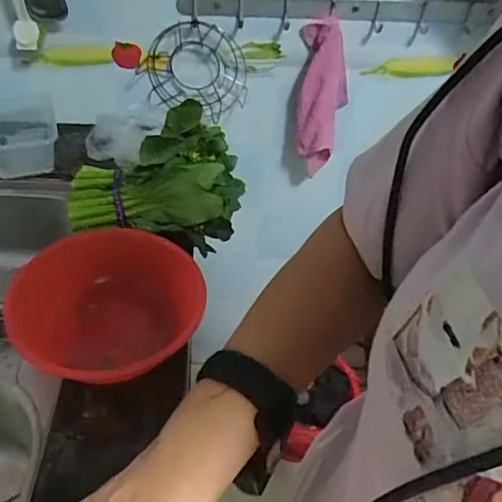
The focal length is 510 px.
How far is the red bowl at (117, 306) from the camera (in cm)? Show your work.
Opposite edges: (2, 307), (206, 307)
Real size ≈ 23.1 cm
Size in the image = 206 − 2 = 204 px
Depth = focal length × real size ÷ size in the image = 510 × 23.1 ÷ 204 = 57.8 cm
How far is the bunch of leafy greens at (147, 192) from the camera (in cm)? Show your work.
Opposite edges: (70, 189), (246, 189)
Real size ≈ 23.0 cm
Size in the image = 246 − 70 = 176 px
Depth = focal length × real size ÷ size in the image = 510 × 23.0 ÷ 176 = 66.6 cm
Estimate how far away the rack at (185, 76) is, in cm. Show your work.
Opposite edges: (138, 71), (247, 71)
Real size ≈ 20.6 cm
Size in the image = 247 − 138 = 109 px
Depth = focal length × real size ÷ size in the image = 510 × 20.6 ÷ 109 = 96.4 cm
